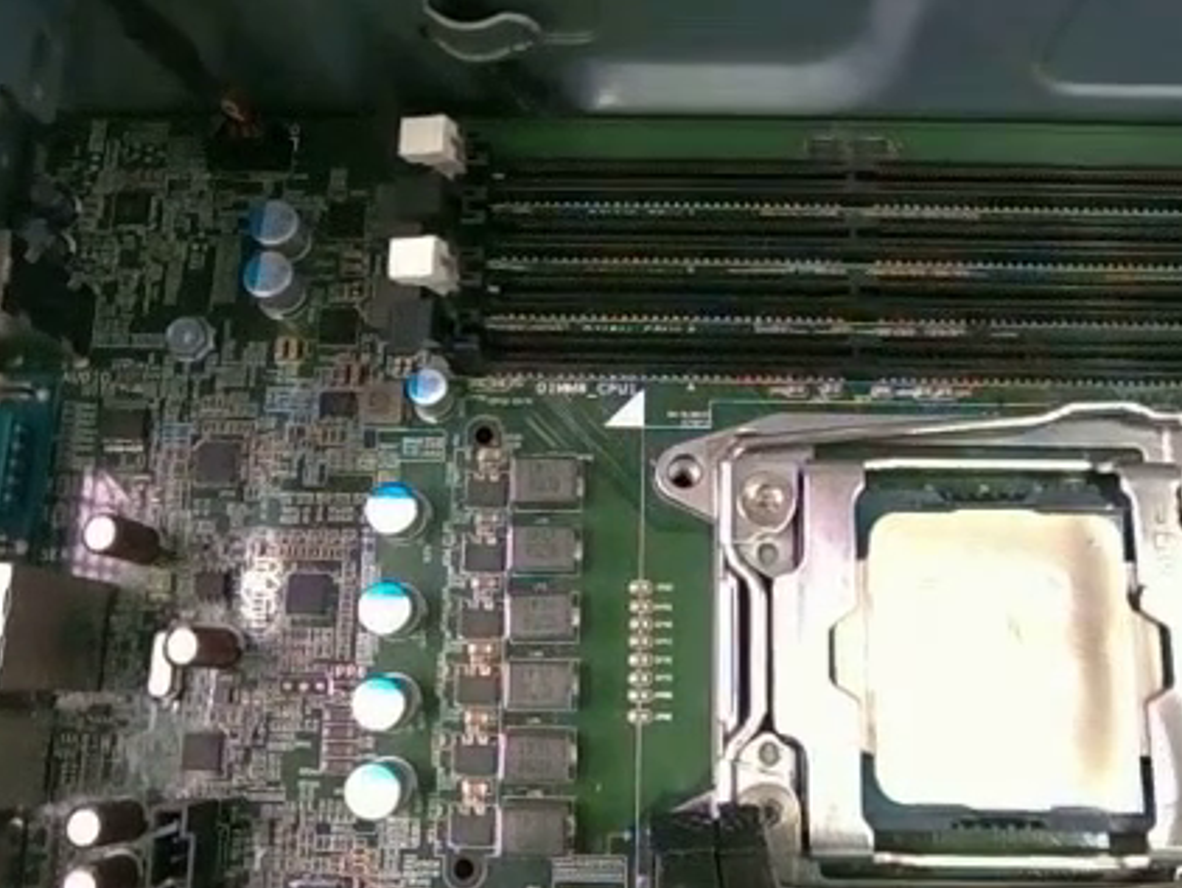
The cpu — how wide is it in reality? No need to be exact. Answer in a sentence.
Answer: The cpu has a width of 49 mm.
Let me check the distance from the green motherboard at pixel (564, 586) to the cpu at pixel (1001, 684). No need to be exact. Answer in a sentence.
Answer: The distance separating the green motherboard and the cpu is roughly 66 mm.
